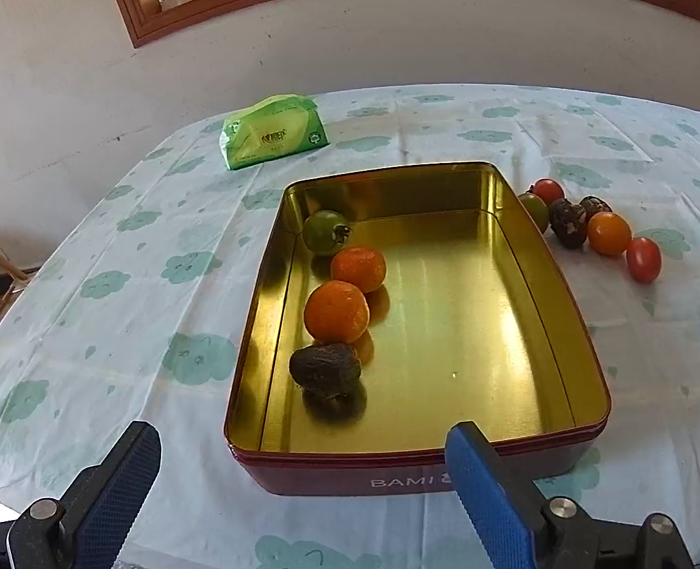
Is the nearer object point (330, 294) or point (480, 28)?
point (330, 294)

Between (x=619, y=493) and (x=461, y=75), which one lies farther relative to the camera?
(x=461, y=75)

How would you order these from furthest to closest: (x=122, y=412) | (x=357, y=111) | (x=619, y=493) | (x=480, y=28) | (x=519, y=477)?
(x=480, y=28) → (x=357, y=111) → (x=122, y=412) → (x=619, y=493) → (x=519, y=477)

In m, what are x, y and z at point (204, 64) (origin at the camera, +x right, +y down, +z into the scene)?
(-0.353, -0.575, 0.860)

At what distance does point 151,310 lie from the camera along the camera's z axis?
0.307m

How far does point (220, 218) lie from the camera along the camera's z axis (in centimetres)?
40.2

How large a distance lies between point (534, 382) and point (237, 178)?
0.403m

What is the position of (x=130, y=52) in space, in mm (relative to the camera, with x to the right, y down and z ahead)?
(-572, -657, 831)

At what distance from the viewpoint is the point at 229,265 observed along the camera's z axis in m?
0.334

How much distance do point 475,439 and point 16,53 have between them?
1.529m

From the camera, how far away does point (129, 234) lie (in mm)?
420

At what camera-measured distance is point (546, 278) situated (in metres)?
0.224

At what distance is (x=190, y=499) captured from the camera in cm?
18.2

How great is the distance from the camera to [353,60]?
32.77 inches

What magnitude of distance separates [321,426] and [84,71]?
1229 millimetres

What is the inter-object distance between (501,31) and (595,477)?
0.914m

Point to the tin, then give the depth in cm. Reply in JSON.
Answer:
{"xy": [573, 331], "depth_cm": 18.4}

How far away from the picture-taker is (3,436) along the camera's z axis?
8.67 inches
